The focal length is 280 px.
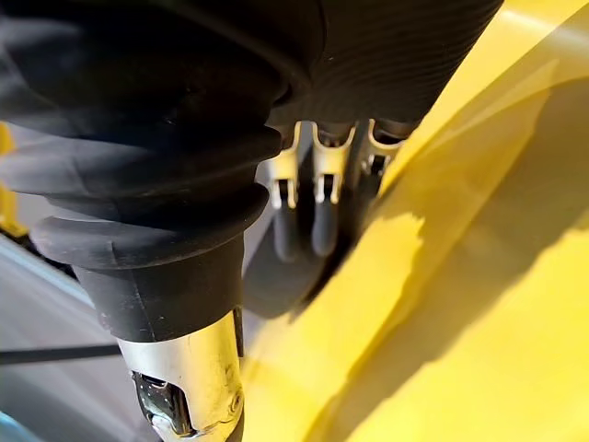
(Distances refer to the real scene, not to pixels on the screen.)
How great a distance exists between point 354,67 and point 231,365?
85 millimetres

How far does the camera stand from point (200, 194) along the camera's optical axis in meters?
0.06

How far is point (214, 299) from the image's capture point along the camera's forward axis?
0.07 meters

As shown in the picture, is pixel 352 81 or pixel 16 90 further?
pixel 352 81

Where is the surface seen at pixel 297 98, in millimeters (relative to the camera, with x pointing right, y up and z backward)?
(2, 33, -69)

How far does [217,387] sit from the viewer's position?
80 millimetres

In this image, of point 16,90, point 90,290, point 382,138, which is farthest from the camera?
point 382,138

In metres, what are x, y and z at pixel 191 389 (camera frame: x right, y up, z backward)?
(-0.026, -0.042, -0.075)

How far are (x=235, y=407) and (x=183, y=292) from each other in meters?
0.06

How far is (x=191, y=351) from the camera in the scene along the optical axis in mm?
69

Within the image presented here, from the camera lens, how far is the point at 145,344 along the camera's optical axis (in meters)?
0.07

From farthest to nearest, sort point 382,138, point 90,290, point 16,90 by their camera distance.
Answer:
point 382,138 → point 90,290 → point 16,90

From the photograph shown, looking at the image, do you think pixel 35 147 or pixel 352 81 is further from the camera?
pixel 352 81

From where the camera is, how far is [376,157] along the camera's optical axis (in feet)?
0.44

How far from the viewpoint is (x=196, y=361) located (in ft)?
0.23

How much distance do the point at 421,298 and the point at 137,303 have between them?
168mm

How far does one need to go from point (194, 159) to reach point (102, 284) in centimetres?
3.4

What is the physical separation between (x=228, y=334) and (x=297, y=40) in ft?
0.23

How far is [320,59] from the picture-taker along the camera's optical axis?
6.1 cm

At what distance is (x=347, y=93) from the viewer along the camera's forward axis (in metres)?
0.07

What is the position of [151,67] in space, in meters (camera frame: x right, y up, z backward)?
(-0.020, 0.025, -0.041)

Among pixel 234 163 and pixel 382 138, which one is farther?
pixel 382 138

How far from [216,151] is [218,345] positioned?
0.165 ft
